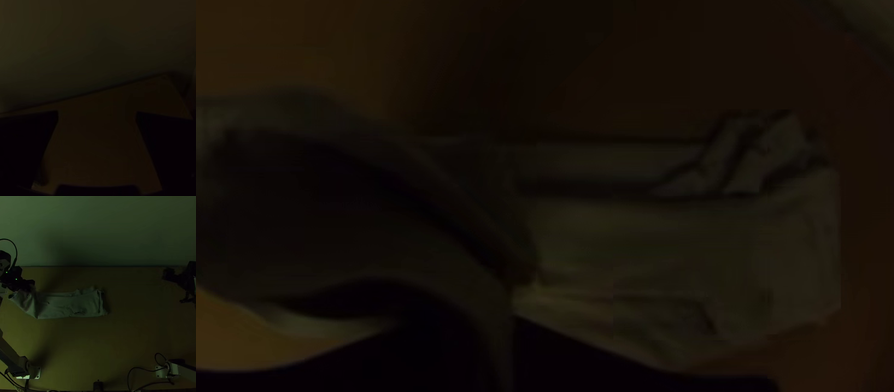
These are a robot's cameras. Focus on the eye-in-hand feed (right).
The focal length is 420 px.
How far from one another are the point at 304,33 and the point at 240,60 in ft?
0.156

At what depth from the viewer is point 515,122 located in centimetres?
27.1

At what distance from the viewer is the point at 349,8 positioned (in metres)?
0.235

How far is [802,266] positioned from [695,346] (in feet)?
0.438

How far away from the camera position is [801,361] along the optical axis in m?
0.379

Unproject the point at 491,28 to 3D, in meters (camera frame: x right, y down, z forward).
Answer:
(-0.033, -0.115, 0.268)

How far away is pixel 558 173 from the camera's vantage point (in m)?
0.273

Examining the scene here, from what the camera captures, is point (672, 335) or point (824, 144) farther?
point (824, 144)

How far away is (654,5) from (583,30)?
8.0 cm

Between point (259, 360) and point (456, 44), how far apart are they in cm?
24.9

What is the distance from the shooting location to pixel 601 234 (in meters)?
0.244

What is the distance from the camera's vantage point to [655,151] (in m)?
0.305

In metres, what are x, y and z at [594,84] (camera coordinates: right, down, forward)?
(0.037, -0.081, 0.293)

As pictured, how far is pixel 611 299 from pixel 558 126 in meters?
0.119

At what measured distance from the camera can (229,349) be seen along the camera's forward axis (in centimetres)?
19.9

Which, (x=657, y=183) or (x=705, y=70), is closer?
(x=657, y=183)

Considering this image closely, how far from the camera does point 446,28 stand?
257 mm

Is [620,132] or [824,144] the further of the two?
[824,144]

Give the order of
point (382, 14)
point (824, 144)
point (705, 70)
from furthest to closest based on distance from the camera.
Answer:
point (824, 144) > point (705, 70) > point (382, 14)

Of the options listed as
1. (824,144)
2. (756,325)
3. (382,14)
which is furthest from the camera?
(824,144)

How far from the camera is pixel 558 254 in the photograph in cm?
23.7

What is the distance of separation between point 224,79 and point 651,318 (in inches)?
12.52

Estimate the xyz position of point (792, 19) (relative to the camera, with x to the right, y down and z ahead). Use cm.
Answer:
(30.1, -20.6, 39.7)
